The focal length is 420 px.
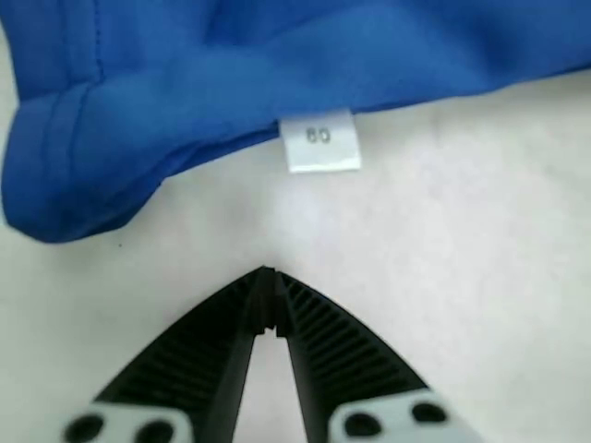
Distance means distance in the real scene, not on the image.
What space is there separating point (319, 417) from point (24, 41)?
0.113 metres

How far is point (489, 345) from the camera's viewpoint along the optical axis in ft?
0.409

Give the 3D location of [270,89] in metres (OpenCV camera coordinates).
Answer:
(-0.007, -0.034, 0.108)

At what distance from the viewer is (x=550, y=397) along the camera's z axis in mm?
127

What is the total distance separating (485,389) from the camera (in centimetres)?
12.9

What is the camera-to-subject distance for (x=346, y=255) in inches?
4.78

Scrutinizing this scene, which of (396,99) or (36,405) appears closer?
(396,99)

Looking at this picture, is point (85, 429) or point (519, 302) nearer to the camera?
point (85, 429)

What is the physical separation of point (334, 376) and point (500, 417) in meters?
0.075

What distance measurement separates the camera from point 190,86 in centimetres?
10.6

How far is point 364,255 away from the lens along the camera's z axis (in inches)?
4.76

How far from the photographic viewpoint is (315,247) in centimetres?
12.2

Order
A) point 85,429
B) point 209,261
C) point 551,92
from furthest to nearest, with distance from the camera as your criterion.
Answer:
point 209,261 → point 551,92 → point 85,429

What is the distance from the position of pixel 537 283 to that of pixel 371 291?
4.6cm

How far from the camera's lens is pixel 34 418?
0.486 ft

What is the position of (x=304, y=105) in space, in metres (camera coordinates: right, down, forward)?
(0.002, -0.030, 0.109)

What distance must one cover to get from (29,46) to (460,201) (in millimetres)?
119

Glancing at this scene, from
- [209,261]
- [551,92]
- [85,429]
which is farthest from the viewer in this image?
[209,261]

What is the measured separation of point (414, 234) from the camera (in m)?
0.118

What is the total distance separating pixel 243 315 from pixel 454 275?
61mm

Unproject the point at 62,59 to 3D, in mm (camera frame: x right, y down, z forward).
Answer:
(-58, -40, 104)

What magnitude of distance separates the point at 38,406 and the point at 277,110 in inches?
5.17

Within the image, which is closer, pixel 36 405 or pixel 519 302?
pixel 519 302
